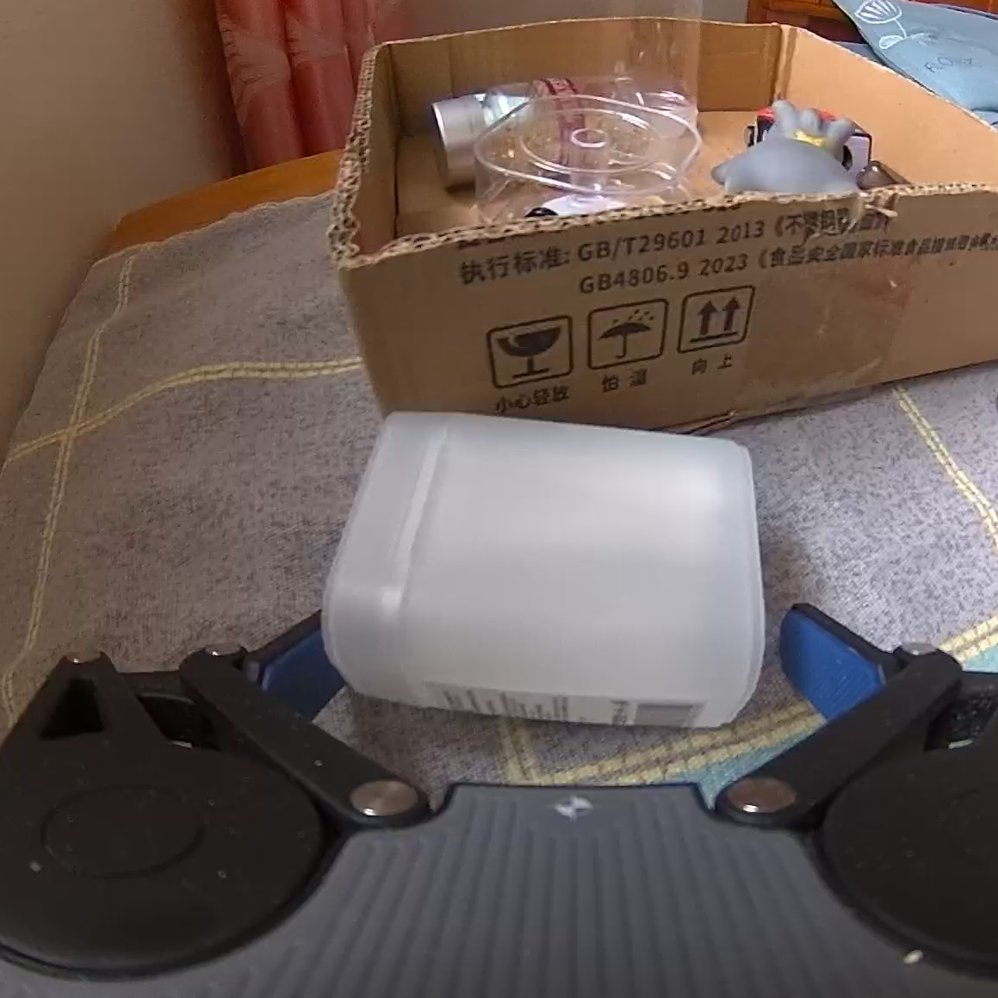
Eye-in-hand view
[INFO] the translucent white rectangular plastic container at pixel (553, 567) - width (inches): 3.2
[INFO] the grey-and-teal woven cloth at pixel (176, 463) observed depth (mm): 179
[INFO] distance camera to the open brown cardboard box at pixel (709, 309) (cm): 15.3
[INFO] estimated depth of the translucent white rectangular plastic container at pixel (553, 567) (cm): 11.6
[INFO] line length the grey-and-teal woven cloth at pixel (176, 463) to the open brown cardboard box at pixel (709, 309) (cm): 16.9
